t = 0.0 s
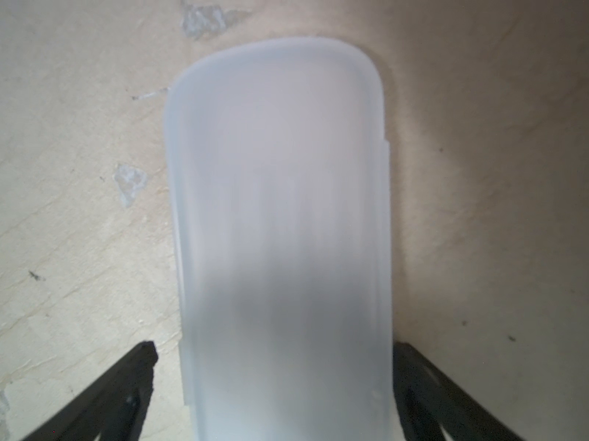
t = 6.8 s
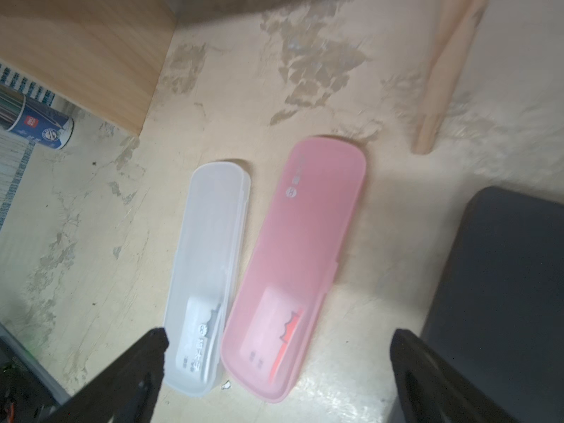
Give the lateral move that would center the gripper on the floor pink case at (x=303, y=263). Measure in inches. right by 0.9
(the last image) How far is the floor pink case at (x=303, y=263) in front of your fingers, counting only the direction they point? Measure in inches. 4.6
